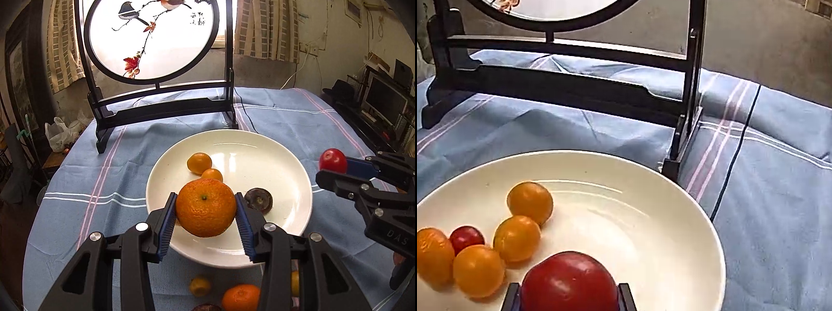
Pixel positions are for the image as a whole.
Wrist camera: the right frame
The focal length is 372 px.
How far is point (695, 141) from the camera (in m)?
0.427
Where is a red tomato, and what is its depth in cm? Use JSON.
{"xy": [569, 300], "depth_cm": 10.3}
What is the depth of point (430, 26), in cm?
44.2
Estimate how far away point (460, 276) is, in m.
0.251
